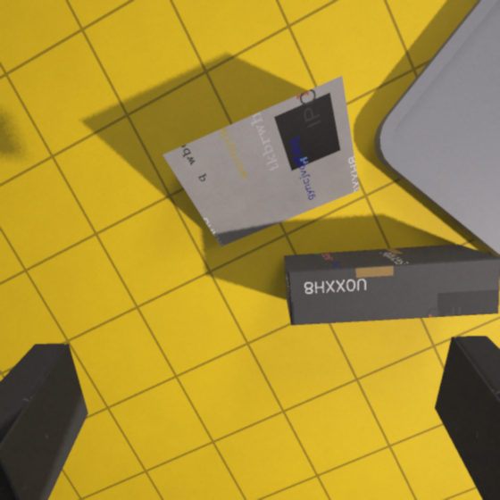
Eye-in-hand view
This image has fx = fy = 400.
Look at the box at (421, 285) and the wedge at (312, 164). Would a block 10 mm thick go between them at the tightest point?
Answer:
Yes.
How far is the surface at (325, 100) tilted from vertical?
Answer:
About 48°.
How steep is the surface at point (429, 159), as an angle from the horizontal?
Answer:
About 0°.
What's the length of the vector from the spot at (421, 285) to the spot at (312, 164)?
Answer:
About 87 mm.
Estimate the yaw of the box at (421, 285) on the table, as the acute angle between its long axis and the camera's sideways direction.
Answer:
About 4°.
